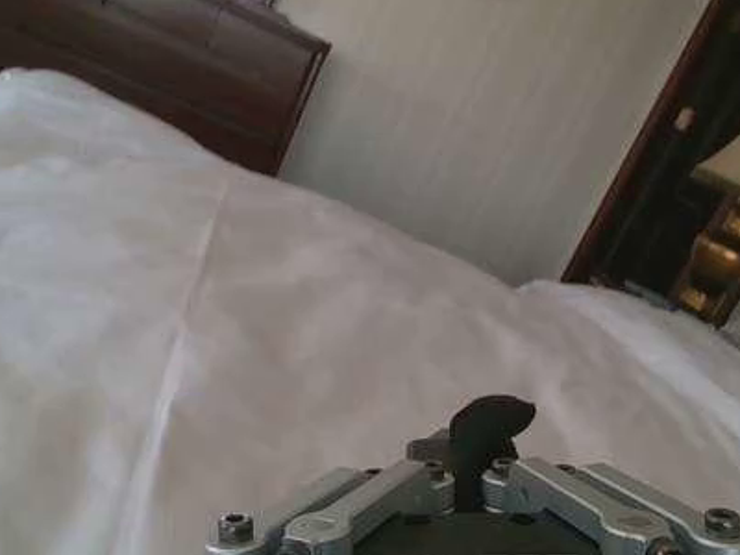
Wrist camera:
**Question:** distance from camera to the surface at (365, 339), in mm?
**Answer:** It's 714 millimetres away.

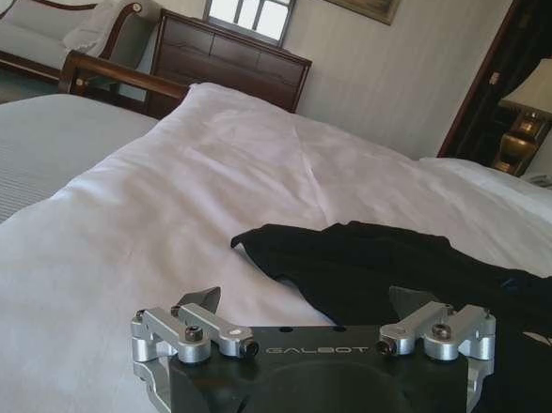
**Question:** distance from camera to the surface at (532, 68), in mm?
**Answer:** It's 3115 millimetres away.

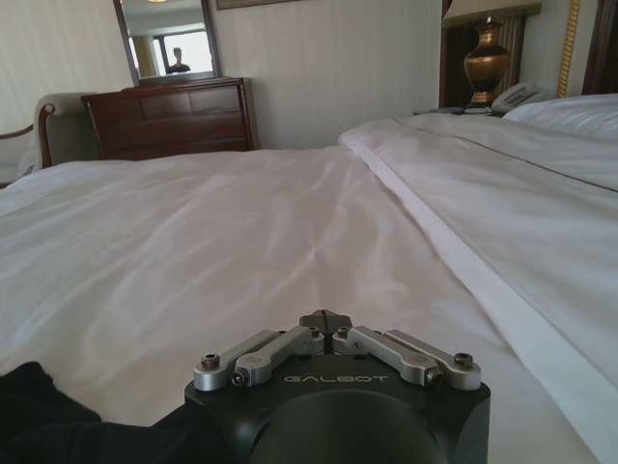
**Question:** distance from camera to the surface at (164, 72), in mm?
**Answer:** It's 2978 millimetres away.

